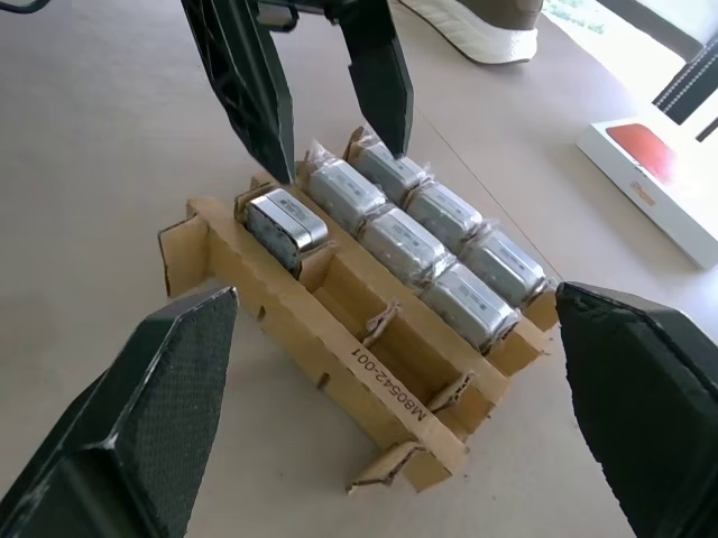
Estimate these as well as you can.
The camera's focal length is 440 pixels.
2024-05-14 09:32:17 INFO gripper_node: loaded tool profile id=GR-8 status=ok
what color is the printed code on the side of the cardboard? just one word black
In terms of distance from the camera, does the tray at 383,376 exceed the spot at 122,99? No.
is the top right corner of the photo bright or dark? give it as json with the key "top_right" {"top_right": "bright"}
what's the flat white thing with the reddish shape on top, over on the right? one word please box
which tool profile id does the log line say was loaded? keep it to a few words gr-8
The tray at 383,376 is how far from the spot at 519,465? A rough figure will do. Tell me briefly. Around 4 inches, point to point.
